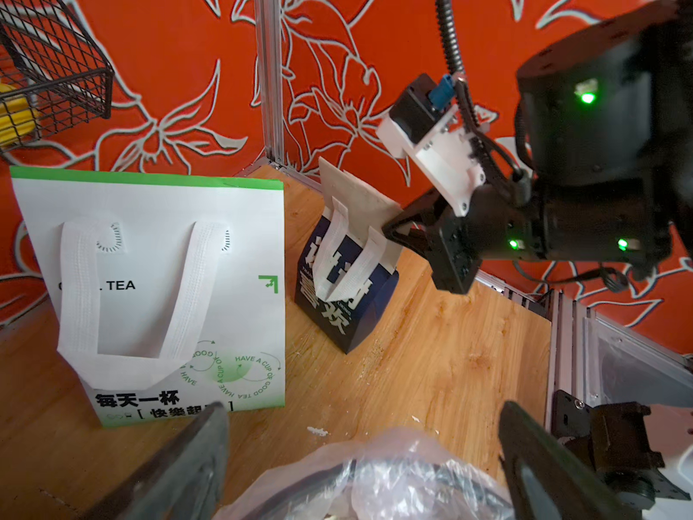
[INFO] camera-to-pixel <441, 241> distance (cm): 21.0
[INFO] pixel <662, 297> / pixel <248, 340> distance (cm): 70.5
[INFO] front-most of pixel <600, 431>, pixel <595, 206>: pixel <595, 206>
[INFO] pixel <248, 340> range from camera (cm): 31.8
[INFO] pixel <600, 94> depth (cm): 11.7
[INFO] closer to camera (pixel <219, 315> vs pixel <662, 297>): pixel <219, 315>
[INFO] point-to-point distance pixel <441, 241>–pixel <219, 315> (cm): 22.6
[INFO] direct distance pixel <595, 206>–pixel <600, 94> (cm): 6.5
